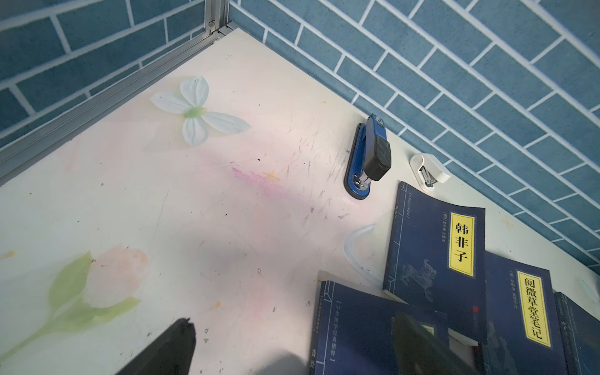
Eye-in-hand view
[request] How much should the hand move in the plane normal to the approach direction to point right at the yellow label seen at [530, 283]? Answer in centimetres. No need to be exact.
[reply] right 37, then down 16
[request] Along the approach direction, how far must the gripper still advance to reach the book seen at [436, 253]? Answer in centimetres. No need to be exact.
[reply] 17
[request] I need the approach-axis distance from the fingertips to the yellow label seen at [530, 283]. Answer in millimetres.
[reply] 172
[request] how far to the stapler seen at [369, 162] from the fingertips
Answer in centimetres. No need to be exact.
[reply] 22
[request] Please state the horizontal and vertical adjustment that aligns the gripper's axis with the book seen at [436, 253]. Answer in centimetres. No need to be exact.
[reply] right 20, then down 10
